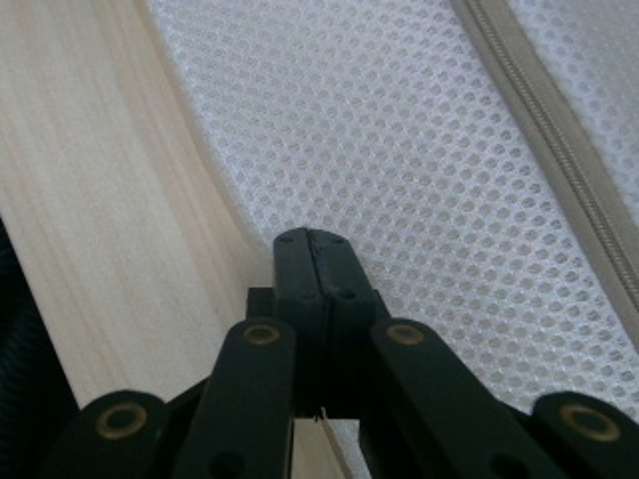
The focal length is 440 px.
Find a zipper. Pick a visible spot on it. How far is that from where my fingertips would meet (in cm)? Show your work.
Where the fingertips would meet: at (303, 264), depth ≈ 11.2 cm
Zipper: at (568, 150), depth ≈ 10.6 cm
Ahead = object depth - fingertip depth = 10.6 - 11.2 = -0.6 cm
Right of the fingertips ≈ 6.5 cm
Down from the fingertips ≈ -2.8 cm
Straight-line distance = √(ahead² + right² + down²) = √((-0.6)² + 6.5² + (-2.8)²) = 7.1 cm
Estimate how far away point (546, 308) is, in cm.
10.4
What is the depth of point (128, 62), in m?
0.121
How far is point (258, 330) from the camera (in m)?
0.064
